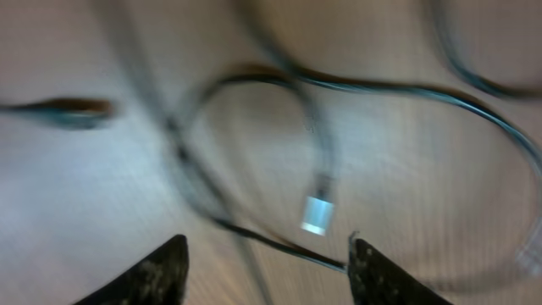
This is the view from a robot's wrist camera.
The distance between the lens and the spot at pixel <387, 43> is 143 mm.
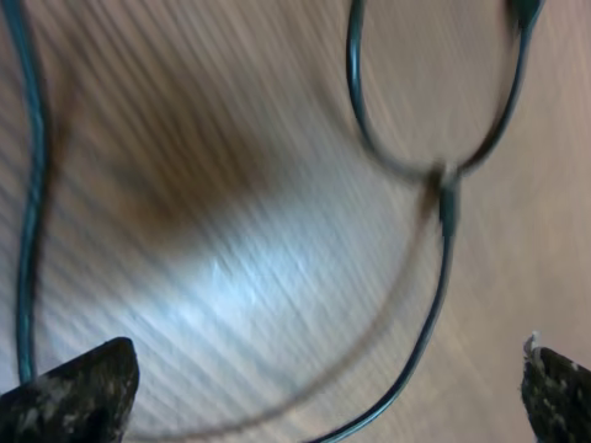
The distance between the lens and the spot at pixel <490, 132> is 207 mm.
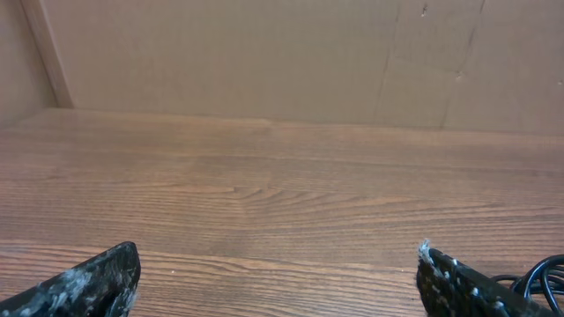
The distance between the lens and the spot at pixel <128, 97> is 622 mm.
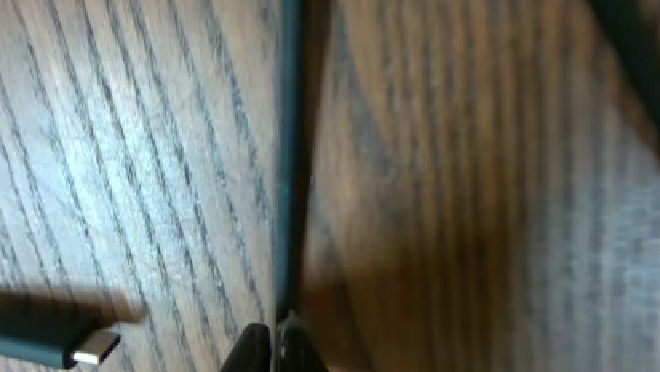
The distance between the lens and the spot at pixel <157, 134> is 92 mm.
